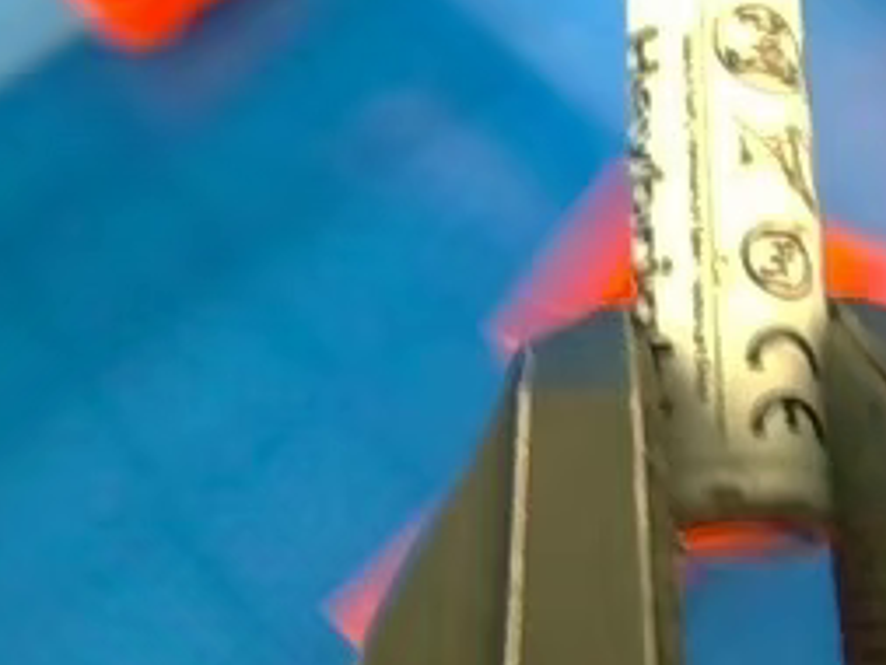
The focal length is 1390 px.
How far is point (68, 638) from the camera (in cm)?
17.0
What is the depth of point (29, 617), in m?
0.17
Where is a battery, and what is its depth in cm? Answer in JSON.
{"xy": [723, 222], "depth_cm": 9.9}
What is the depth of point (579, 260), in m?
0.19
